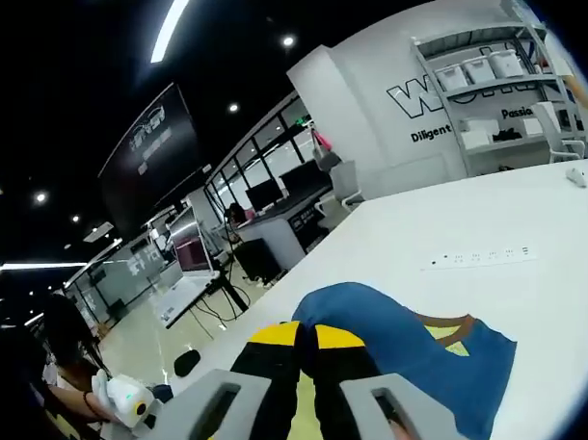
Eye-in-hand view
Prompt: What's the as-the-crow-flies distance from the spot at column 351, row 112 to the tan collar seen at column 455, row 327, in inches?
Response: ~99.6in

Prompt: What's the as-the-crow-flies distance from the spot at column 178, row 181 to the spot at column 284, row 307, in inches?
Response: ~19.3in

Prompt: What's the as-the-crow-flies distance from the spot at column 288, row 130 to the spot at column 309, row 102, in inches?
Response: ~54.0in

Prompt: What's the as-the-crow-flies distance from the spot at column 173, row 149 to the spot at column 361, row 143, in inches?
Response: ~88.8in

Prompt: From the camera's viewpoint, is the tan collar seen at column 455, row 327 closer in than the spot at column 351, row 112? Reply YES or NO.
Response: YES

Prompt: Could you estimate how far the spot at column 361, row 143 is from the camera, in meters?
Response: The spot at column 361, row 143 sits about 2.293m away.

